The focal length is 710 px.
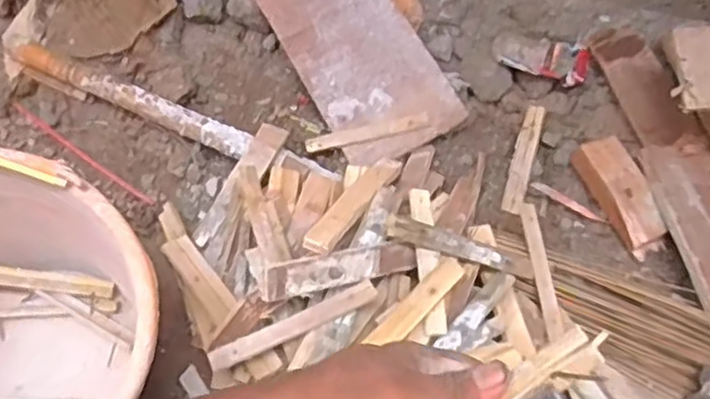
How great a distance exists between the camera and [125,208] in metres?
0.876

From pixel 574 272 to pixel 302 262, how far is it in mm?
351

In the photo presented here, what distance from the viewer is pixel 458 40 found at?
0.995 meters

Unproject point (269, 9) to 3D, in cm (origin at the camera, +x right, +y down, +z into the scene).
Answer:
(-11.7, -26.0, 95.9)

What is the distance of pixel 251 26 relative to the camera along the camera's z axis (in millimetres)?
1014

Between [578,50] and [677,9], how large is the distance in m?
0.147

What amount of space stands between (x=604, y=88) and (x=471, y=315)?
0.439m

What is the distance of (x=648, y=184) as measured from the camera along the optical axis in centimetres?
86.9

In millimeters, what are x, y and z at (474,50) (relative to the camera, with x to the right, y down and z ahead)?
(167, -208, 982)

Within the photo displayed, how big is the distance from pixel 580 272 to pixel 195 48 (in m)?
0.602

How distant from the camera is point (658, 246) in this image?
878mm

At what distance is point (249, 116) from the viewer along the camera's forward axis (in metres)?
0.948

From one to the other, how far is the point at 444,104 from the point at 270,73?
0.819 feet

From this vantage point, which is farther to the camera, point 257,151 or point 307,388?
point 257,151

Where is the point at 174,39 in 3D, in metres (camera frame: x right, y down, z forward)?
(-0.257, -0.229, 1.000)

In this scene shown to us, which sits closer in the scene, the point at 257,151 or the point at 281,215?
the point at 281,215

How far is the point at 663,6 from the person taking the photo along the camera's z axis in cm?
96.5

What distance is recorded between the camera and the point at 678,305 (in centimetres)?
80.3

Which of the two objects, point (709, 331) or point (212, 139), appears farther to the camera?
point (212, 139)

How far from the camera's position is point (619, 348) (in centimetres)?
77.9

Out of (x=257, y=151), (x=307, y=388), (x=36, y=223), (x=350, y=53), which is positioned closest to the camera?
(x=307, y=388)

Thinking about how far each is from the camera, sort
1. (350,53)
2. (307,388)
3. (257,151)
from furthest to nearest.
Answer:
(350,53) > (257,151) > (307,388)

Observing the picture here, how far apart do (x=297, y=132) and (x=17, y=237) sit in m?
0.364
